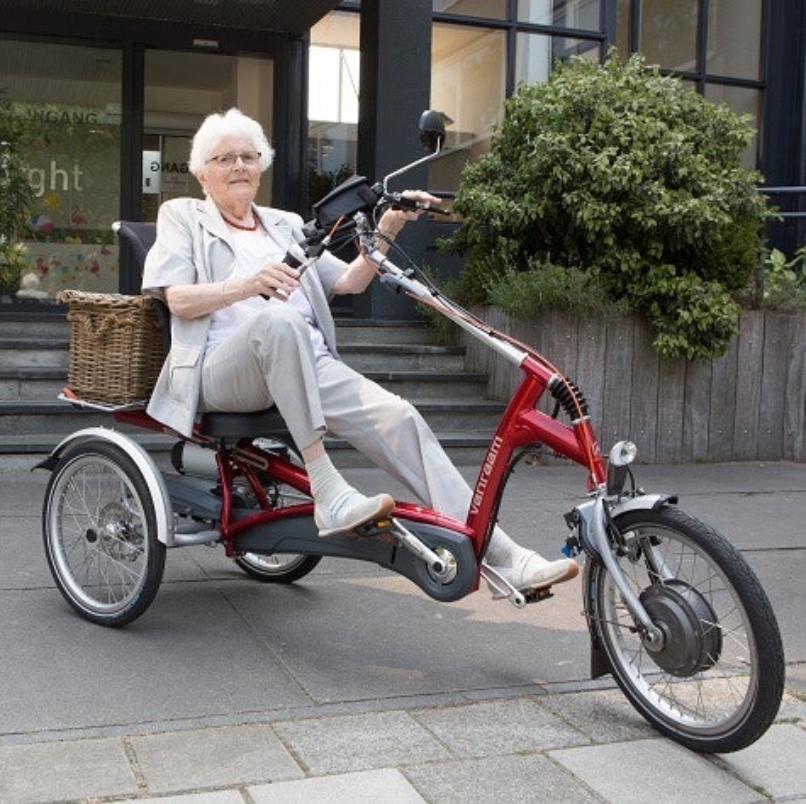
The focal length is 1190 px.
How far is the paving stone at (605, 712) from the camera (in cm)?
336.9
